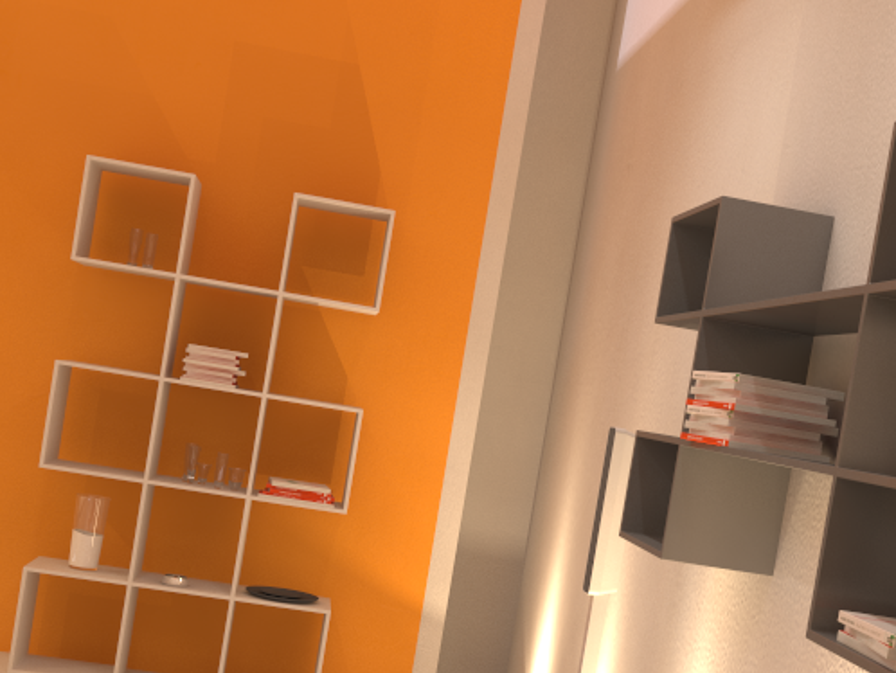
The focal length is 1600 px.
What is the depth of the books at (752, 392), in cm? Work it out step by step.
Endpoints: (691, 388), (831, 401)
Actual span ≈ 28.4 cm
Apparent span = √((831 − 691)² + (401 − 388)²) = 141 px
Distance from the camera = focal length × actual span / apparent span = 1600 × 28.4 / 141 = 322.3 cm
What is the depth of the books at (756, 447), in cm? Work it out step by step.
Endpoints: (679, 435), (831, 458)
Actual span ≈ 31.0 cm
Apparent span = √((831 − 679)² + (458 − 435)²) = 154 px
Distance from the camera = focal length × actual span / apparent span = 1600 × 31.0 / 154 = 322.1 cm
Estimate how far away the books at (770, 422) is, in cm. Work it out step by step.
Endpoints: (687, 412), (836, 433)
Actual span ≈ 30.3 cm
Apparent span = √((836 − 687)² + (433 − 412)²) = 150 px
Distance from the camera = focal length × actual span / apparent span = 1600 × 30.3 / 150 = 323.2 cm
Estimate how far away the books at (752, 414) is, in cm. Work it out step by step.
Endpoints: (686, 405), (837, 429)
Actual span ≈ 30.8 cm
Apparent span = √((837 − 686)² + (429 − 405)²) = 153 px
Distance from the camera = focal length × actual span / apparent span = 1600 × 30.8 / 153 = 322.1 cm
